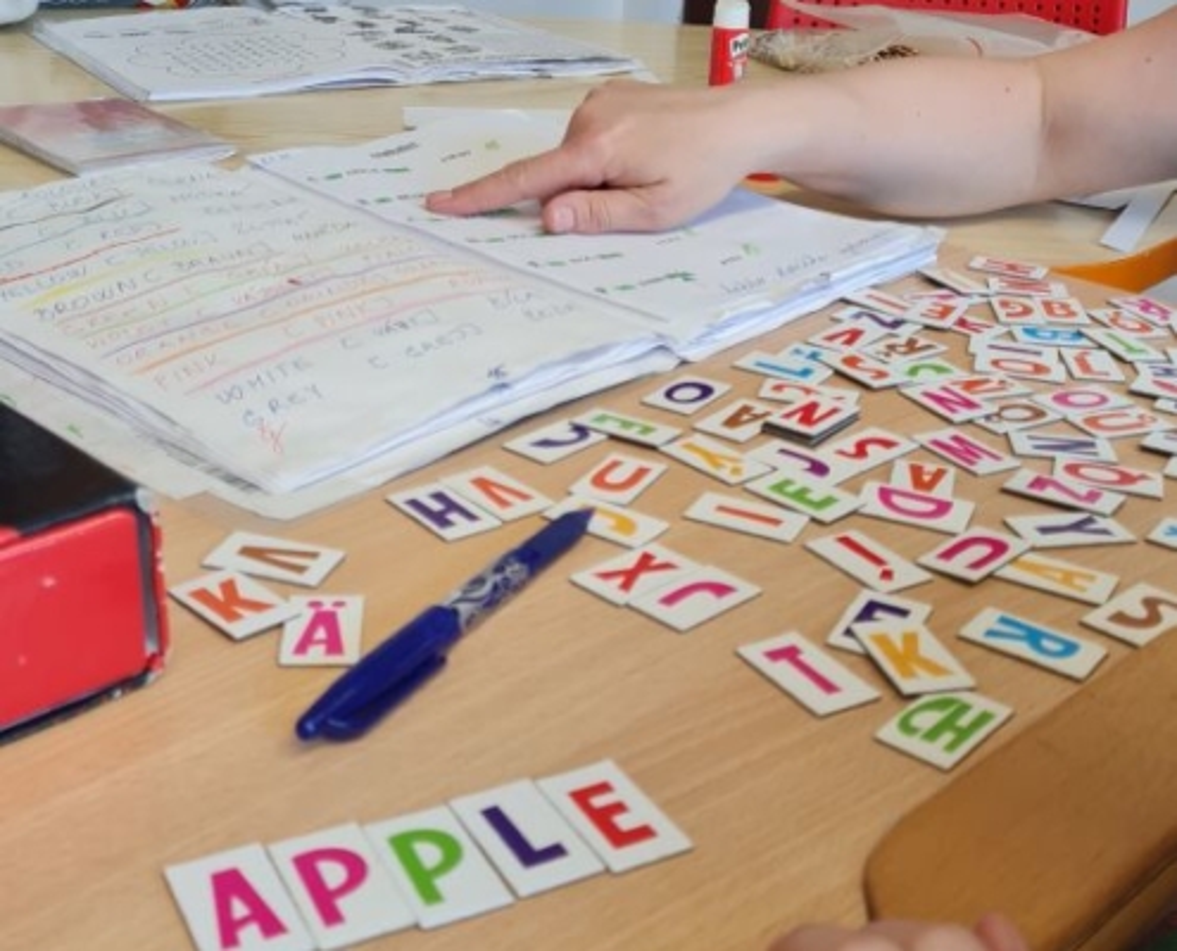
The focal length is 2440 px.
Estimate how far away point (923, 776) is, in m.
0.747
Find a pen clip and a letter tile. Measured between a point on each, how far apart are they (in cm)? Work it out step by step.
Pen clip: pixel (379, 702), depth ≈ 76.6 cm
Letter tile: pixel (526, 838), depth ≈ 70.5 cm
Gap across the image ≈ 5.8 cm
Depth gap = 76.6 - 70.5 = 6.1 cm
Total distance = √(gap across the image² + depth gap²) = √(5.8² + 6.1²) = 8.4 cm
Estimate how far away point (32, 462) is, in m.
0.760
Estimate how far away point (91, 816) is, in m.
0.710
